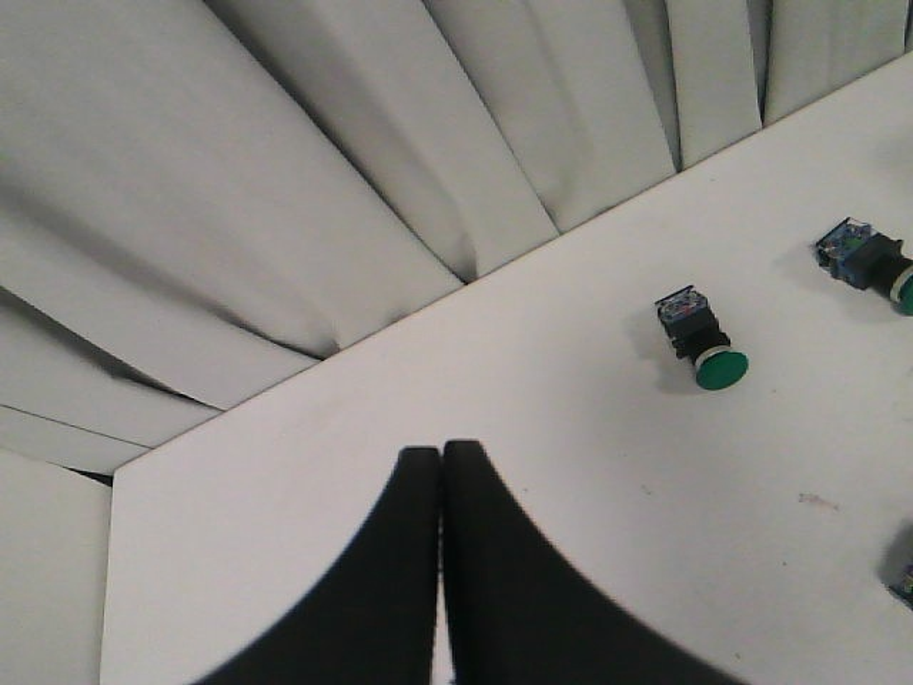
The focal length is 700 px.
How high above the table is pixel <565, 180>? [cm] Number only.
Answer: 6.9
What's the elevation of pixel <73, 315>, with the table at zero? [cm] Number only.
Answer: 21.9
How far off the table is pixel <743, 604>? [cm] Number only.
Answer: 0.0
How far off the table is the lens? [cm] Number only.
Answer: 50.5
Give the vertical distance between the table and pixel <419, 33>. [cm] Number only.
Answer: 27.3
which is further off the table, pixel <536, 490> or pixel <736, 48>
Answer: pixel <736, 48>
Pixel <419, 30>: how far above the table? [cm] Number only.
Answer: 27.5
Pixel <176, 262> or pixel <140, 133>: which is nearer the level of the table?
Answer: pixel <176, 262>
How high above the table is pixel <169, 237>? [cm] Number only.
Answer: 23.3
